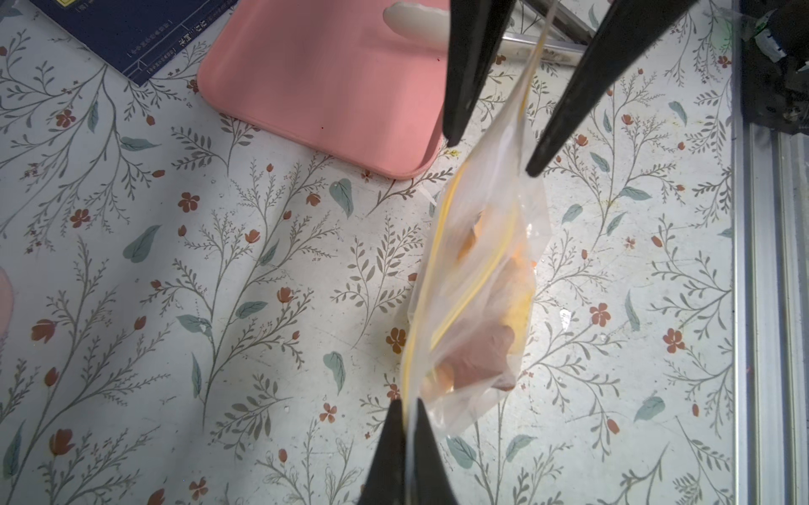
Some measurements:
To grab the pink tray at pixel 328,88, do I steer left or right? left
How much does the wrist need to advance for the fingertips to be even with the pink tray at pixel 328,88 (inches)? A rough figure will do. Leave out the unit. 9
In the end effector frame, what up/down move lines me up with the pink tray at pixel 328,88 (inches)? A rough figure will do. up 4
